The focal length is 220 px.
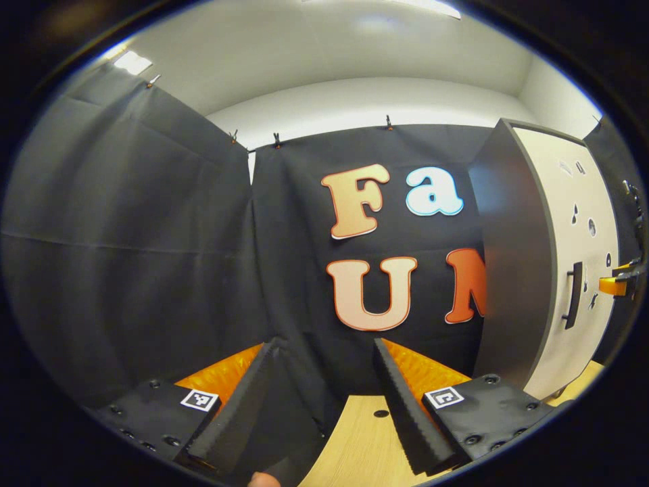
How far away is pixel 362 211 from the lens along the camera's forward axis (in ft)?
2.741

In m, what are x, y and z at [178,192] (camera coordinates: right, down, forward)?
(-0.413, -0.166, 0.494)

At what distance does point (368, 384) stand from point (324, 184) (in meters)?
1.024

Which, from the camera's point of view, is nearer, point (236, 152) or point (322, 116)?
point (236, 152)

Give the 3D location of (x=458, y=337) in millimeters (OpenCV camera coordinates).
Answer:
(528, 418, 656)

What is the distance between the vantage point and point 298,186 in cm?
92.7

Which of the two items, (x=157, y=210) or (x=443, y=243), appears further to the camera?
(x=443, y=243)

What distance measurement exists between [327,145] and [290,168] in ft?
0.710

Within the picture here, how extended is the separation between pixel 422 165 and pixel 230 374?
0.958 metres

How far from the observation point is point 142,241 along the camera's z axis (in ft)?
1.188

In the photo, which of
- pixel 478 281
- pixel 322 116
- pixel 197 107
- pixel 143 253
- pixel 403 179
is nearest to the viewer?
pixel 143 253

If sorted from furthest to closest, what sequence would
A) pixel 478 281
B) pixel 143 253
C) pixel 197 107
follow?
pixel 197 107 > pixel 478 281 > pixel 143 253

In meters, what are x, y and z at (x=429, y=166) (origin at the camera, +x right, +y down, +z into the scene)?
(0.444, -0.372, 0.783)

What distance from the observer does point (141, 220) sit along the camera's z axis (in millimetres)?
364

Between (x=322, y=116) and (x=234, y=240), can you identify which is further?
(x=322, y=116)

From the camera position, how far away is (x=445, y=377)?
77mm

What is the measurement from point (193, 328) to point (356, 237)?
66.5 cm

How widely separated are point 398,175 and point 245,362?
2.909ft

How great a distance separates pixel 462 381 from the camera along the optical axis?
6.9 cm

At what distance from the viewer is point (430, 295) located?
2.327ft

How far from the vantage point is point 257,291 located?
821mm

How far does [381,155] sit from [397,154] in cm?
7.0

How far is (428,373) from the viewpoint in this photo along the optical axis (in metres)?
0.084
